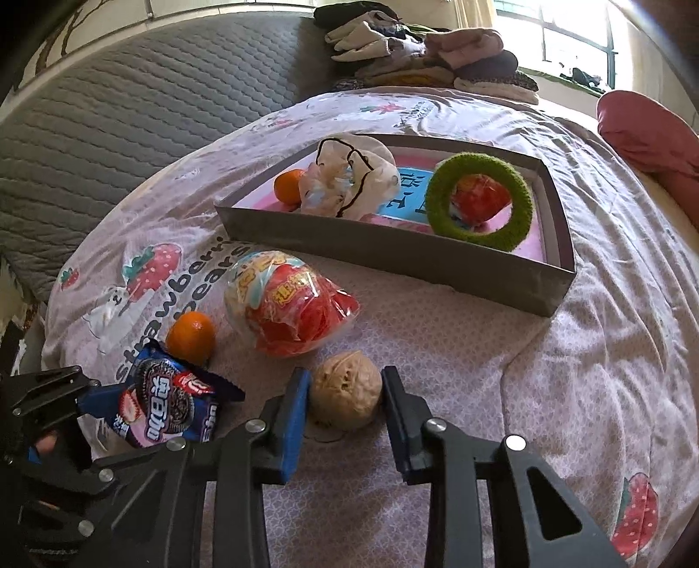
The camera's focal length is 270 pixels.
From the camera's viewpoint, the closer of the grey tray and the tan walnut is the tan walnut.
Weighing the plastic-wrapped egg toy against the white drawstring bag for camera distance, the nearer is the plastic-wrapped egg toy.
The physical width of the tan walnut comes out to 0.029 meters.
